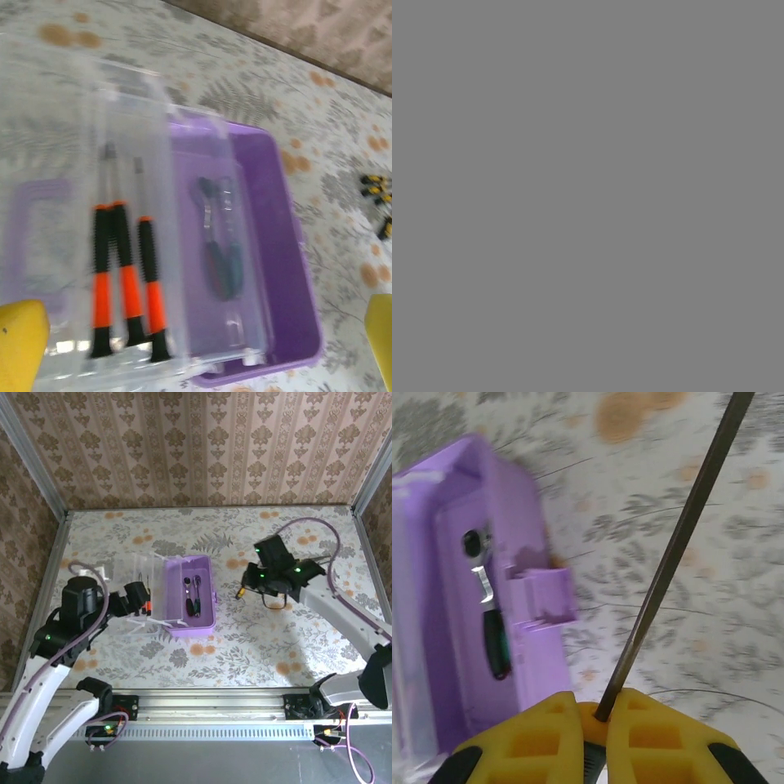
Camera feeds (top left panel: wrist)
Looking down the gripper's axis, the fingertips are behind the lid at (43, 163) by 24.1 cm.
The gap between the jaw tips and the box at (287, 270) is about 27.7 cm.
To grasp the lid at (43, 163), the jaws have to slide left.
